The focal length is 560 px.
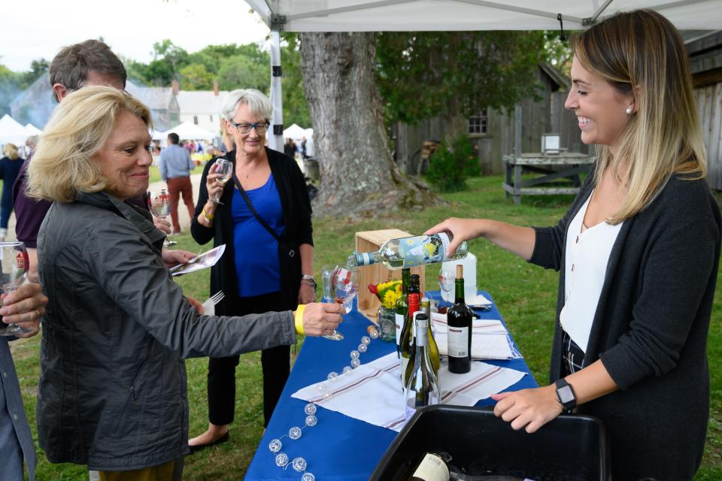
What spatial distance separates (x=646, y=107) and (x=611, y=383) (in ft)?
2.52

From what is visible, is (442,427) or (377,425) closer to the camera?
(442,427)

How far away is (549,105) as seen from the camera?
20672 mm

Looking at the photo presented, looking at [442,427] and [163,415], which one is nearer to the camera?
[442,427]

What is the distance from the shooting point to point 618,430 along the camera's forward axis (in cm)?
164

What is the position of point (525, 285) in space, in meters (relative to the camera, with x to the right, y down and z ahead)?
(1.99, 0.55, 6.77)

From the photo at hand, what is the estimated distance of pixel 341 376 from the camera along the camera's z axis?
7.39ft

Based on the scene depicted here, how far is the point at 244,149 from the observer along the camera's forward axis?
3285 mm

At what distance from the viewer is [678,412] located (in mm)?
1593

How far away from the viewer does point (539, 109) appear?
20.8 meters

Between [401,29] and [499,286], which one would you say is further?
[499,286]

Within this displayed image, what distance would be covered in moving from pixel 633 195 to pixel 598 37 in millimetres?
475

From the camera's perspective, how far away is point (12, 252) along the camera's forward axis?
64.9 inches

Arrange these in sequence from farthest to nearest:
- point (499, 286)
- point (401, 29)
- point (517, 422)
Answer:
point (499, 286) > point (401, 29) > point (517, 422)

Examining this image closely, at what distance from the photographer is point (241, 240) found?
3266mm

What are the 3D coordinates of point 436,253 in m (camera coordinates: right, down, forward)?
(0.28, 0.05, 2.04)

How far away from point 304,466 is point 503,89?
16.4 metres

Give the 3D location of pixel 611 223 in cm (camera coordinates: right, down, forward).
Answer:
(71, -5, 159)

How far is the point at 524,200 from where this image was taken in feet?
40.9

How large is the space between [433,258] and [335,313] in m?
0.44

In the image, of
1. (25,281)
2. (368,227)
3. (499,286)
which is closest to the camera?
(25,281)

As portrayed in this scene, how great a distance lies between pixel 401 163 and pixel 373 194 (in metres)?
10.3

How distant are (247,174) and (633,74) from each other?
2.32 m
